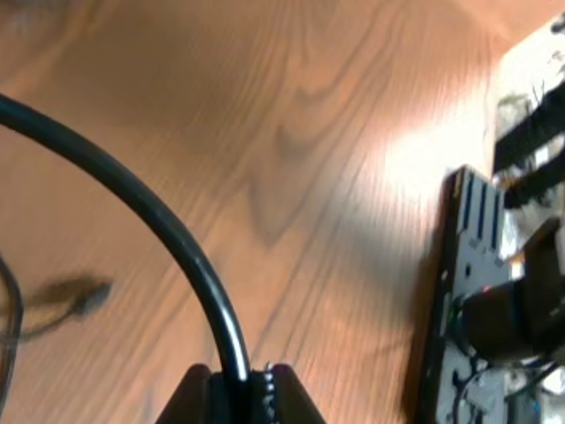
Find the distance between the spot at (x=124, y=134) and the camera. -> About 400 mm.
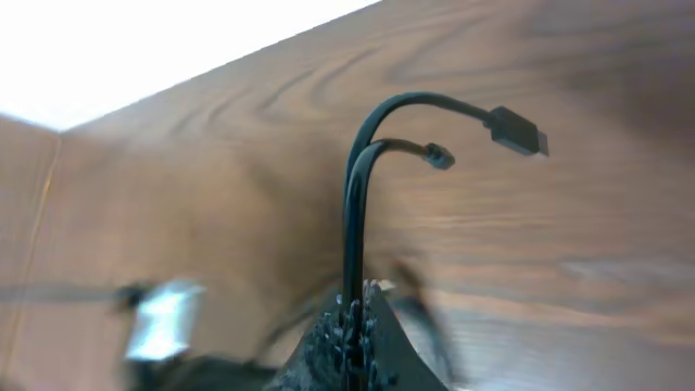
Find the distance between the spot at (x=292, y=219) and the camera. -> About 419 mm.
